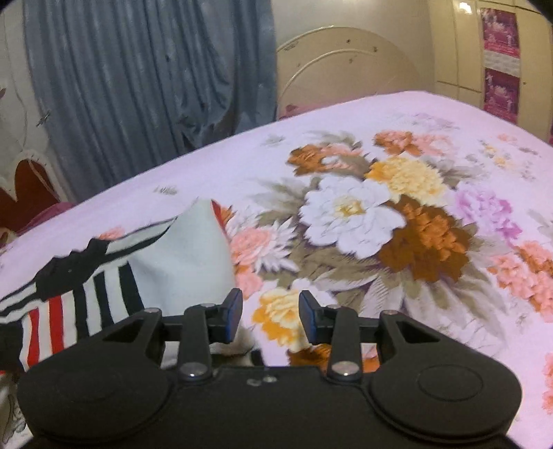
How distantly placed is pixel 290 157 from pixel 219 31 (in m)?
1.21

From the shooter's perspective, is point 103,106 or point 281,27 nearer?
point 103,106

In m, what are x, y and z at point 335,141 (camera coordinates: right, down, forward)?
(0.116, -0.176, 0.449)

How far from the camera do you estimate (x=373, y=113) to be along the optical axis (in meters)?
0.53

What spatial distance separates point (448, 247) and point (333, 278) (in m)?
0.13

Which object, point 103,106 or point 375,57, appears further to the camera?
point 375,57

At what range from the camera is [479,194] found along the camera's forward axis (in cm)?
26.5

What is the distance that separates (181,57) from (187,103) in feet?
0.94

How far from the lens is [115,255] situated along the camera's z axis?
0.29 m

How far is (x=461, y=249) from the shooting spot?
0.694 ft

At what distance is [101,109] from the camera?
1.10 meters

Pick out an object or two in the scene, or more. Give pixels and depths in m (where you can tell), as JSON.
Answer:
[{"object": "blue curtain", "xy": [145, 89], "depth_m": 1.153}, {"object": "cream cupboard", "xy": [459, 51]}, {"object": "pink sheet", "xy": [397, 113], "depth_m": 0.519}, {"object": "garment", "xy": [179, 255]}]

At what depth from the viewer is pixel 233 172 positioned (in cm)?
41.9

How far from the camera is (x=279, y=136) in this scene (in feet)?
1.67

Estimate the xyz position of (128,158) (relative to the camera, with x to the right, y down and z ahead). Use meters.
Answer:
(-0.866, -0.464, 1.318)

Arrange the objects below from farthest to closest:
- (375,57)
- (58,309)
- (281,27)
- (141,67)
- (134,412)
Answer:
(375,57), (281,27), (141,67), (58,309), (134,412)

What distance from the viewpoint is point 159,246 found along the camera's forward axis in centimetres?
27.7

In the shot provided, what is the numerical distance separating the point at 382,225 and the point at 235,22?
149.4 centimetres
